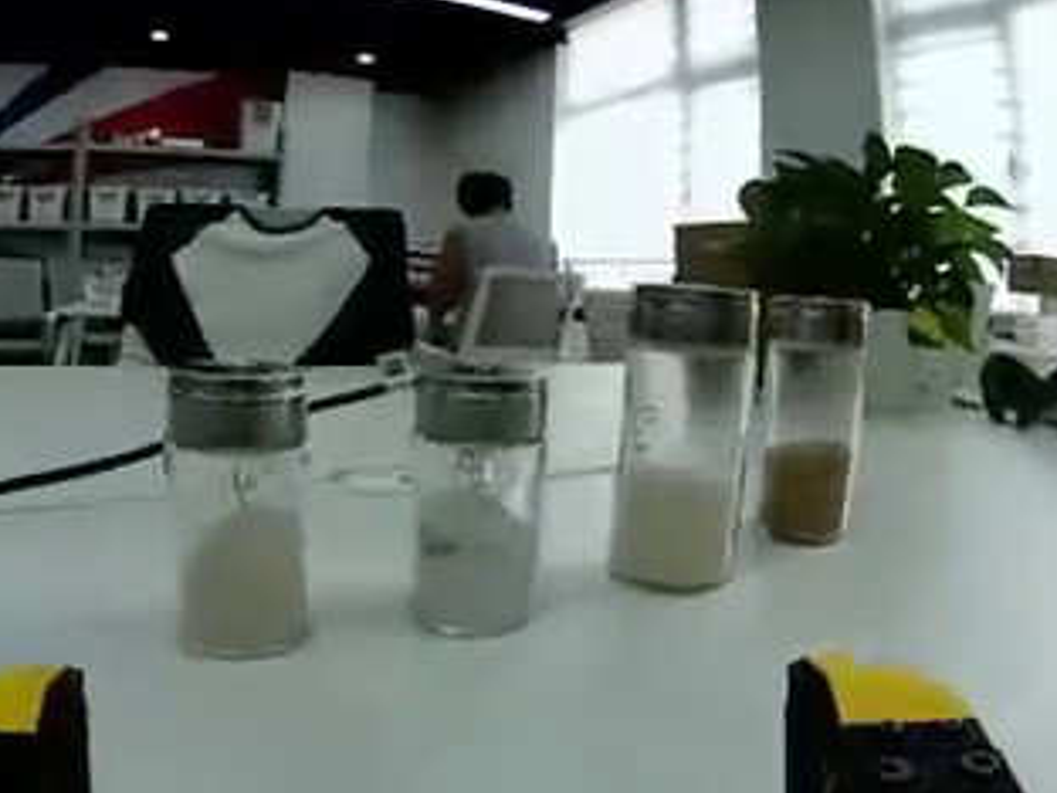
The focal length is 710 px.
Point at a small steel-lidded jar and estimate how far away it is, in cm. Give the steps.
Pixel: (475, 415)
Endpoints: (418, 499), (540, 499)
Size in the image = 540 − 418 = 122 px
Real size ≈ 4.0 cm
Depth = focal length × real size ÷ size in the image = 710 × 4.0 ÷ 122 = 23.3 cm
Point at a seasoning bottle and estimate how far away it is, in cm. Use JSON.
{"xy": [235, 418], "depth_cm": 19.4}
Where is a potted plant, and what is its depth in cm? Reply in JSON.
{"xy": [889, 232], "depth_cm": 76.3}
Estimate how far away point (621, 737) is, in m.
0.169
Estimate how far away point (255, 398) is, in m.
0.196
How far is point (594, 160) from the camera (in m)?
4.005
